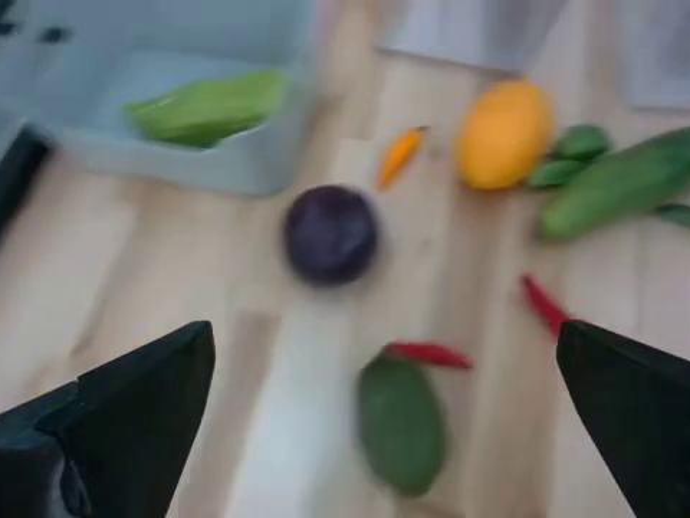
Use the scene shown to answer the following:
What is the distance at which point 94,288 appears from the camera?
32.3 centimetres

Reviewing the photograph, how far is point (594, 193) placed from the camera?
0.292 meters

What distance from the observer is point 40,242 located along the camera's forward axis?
0.340m

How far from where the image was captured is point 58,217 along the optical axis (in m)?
0.348

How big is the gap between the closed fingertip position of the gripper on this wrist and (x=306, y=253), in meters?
0.165

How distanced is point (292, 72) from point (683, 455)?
285mm

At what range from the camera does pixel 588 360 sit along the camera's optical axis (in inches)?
3.74

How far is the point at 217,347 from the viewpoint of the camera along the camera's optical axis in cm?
30.1

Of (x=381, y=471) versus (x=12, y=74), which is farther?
(x=12, y=74)

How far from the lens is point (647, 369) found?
0.259ft

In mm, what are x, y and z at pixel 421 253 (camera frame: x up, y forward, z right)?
(3, 318, 52)

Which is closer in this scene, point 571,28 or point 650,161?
point 650,161

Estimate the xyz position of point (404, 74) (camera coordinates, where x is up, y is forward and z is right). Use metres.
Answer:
(0.151, 0.381, 0.049)

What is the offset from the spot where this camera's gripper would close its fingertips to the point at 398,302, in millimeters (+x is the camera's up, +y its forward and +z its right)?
(-9, 196, 25)

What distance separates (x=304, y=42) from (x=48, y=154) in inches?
9.01

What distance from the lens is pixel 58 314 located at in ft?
1.040

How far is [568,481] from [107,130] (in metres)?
0.412

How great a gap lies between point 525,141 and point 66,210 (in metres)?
0.332

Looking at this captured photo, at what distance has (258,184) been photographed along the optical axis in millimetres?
327

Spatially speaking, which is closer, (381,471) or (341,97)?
(381,471)

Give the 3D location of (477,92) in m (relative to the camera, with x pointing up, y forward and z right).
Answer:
(0.131, 0.369, 0.105)

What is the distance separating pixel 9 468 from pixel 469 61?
1.319 feet

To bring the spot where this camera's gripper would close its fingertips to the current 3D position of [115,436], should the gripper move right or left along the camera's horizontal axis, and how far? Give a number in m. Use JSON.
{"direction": "left", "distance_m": 0.044}

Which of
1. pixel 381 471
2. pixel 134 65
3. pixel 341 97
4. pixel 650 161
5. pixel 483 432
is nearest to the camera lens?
pixel 381 471

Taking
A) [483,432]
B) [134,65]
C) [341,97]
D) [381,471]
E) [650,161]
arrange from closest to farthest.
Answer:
[381,471]
[483,432]
[650,161]
[341,97]
[134,65]

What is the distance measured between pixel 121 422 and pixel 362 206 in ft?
0.744

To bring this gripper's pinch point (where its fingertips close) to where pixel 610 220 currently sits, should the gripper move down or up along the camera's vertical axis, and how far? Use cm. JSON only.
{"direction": "up", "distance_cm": 4.4}
